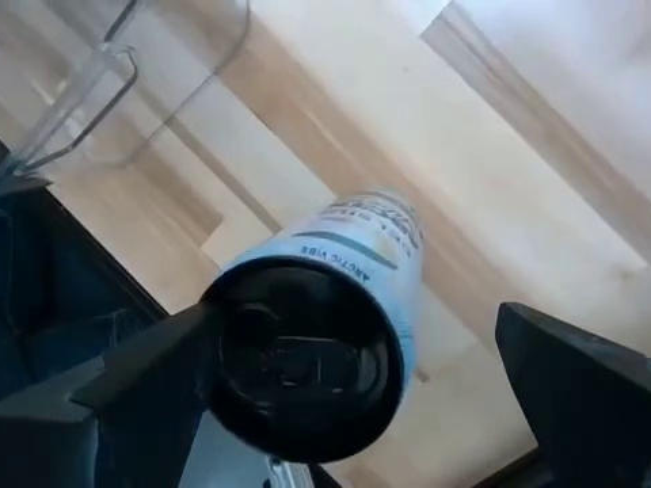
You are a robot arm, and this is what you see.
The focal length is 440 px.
**Question:** How far off is the soda can at pixel x=331, y=305 from the spot at pixel x=324, y=144? Round it.
**Answer:** 6 inches

**Question:** how far away is the spot at pixel x=536, y=452 from the camera in this shot
Round it.
**Answer:** 10 inches

**Question:** Order the spot at pixel x=324, y=144 and the soda can at pixel x=331, y=305 by distance to the camera: which is closest?
**Answer:** The soda can at pixel x=331, y=305

**Question:** Please tell me the depth of the spot at pixel x=0, y=37 as seen from the camera. Round it.
**Answer:** 11 inches

**Question:** What's the camera depth reading for the spot at pixel x=472, y=228? Round it.
**Answer:** 9 inches

**Question:** what depth is the spot at pixel x=284, y=415 at
Round it.
**Answer:** 4 inches

